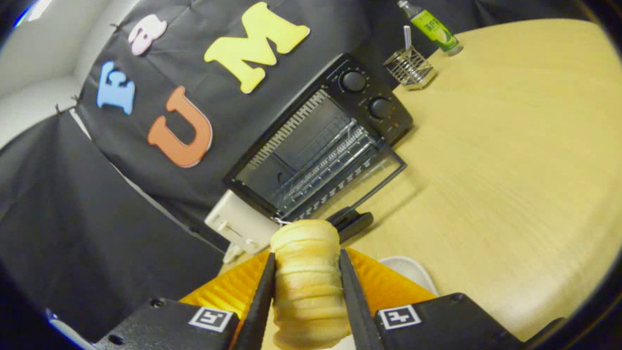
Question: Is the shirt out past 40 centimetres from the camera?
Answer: Not in frame

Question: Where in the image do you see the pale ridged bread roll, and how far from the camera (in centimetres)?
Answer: (307, 285), 10.8 centimetres

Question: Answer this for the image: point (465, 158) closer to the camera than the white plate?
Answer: No

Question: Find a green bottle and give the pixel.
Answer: (434, 29)

